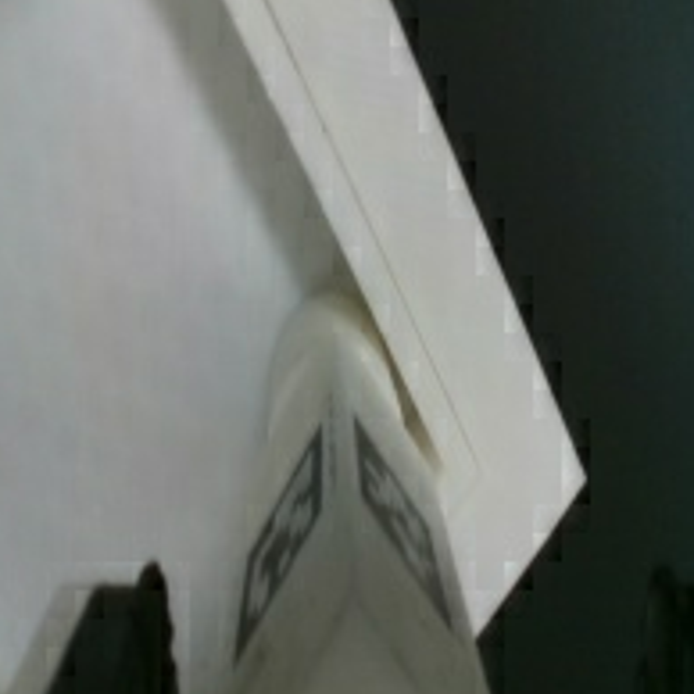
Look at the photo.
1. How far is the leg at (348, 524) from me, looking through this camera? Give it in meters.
0.08 meters
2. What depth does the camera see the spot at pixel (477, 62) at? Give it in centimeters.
15 centimeters
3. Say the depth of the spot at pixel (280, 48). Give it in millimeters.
119 millimeters
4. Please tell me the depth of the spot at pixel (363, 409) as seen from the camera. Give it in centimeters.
11 centimeters
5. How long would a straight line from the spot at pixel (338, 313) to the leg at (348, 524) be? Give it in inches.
3 inches
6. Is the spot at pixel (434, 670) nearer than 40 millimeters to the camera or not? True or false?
False
